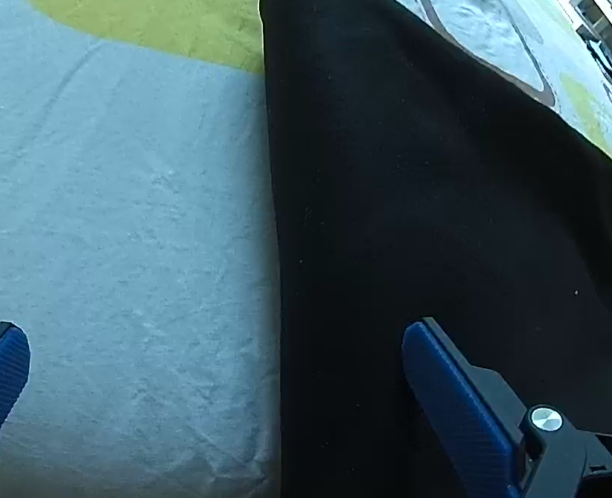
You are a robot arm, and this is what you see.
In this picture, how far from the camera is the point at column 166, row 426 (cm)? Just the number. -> 12.4
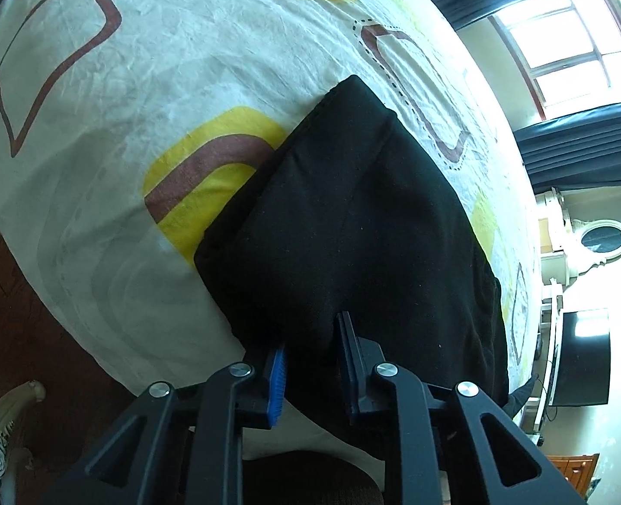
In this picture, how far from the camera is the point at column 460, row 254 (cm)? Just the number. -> 19.5
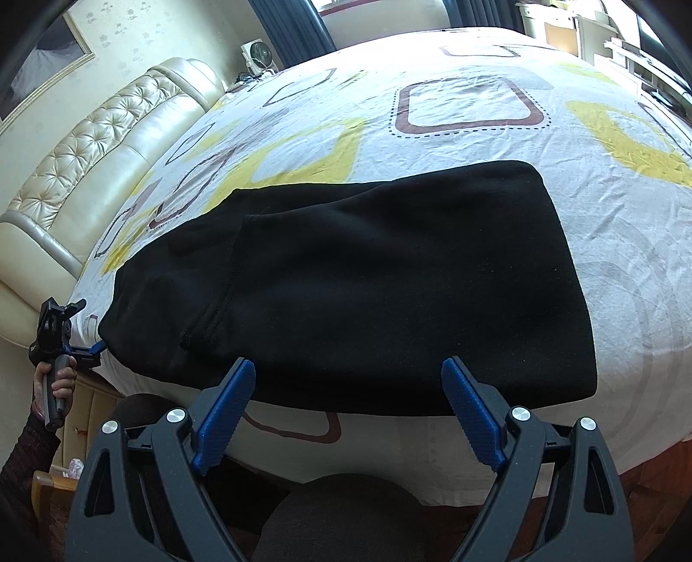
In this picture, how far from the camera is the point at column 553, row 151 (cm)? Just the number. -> 18.9
